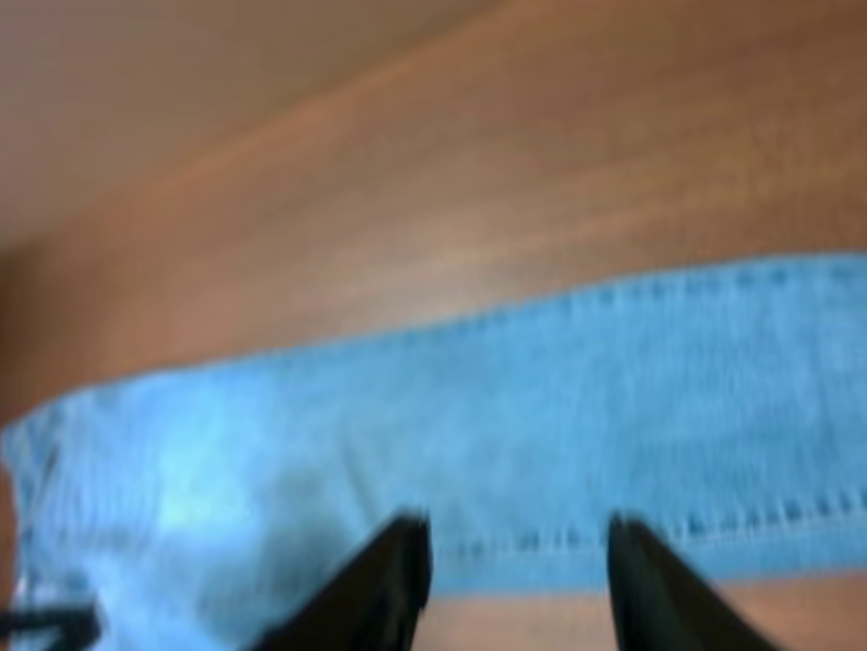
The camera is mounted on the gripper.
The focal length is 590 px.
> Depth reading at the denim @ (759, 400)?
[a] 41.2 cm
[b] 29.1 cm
b
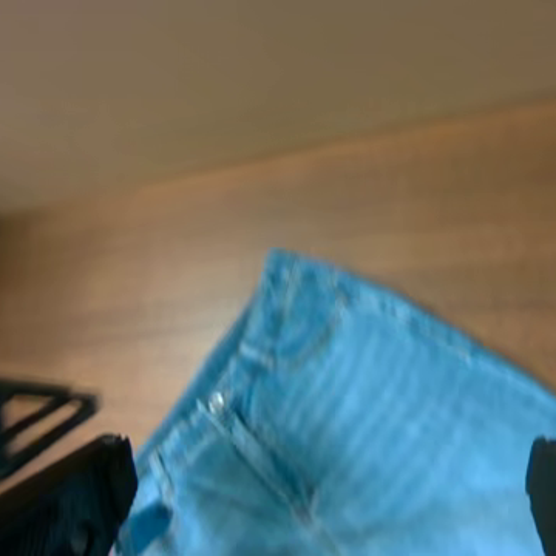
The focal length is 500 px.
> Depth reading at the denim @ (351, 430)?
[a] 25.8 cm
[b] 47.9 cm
b
